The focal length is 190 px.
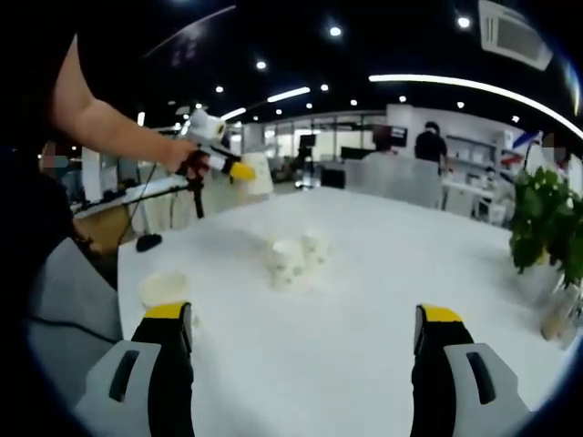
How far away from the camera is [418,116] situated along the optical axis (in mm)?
3618

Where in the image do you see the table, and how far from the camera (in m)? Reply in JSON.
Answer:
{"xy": [364, 309], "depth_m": 0.281}

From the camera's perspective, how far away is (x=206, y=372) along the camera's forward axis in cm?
16.2

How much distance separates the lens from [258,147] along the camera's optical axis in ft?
17.74

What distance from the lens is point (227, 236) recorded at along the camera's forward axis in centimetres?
54.7

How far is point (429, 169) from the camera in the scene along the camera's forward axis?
87.3 cm

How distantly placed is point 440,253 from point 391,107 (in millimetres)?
5121

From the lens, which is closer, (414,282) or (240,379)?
(240,379)

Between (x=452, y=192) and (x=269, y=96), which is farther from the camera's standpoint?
(x=269, y=96)

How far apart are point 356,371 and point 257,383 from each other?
120 millimetres

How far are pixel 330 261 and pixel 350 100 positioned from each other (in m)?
5.51

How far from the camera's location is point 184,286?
0.19 m

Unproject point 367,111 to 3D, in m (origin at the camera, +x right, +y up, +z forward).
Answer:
(1.885, 3.119, 4.610)

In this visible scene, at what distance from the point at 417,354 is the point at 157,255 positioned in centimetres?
57.4

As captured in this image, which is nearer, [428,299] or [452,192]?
[428,299]

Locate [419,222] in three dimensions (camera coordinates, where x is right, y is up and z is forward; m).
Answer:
(0.470, -0.005, 0.665)

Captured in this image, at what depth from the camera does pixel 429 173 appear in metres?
0.88

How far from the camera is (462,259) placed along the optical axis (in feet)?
1.28
